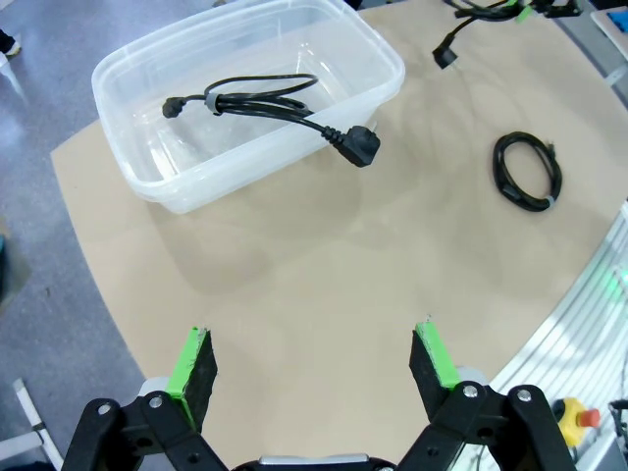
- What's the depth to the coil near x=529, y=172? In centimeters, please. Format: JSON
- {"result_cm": 50.0}
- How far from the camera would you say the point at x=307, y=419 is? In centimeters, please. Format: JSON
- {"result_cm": 36.2}
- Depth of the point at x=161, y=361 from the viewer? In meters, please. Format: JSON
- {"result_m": 0.358}
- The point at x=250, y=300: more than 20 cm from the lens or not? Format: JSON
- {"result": true}
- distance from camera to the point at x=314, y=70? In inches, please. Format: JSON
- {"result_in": 18.9}
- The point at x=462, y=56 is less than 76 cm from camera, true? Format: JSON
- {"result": true}
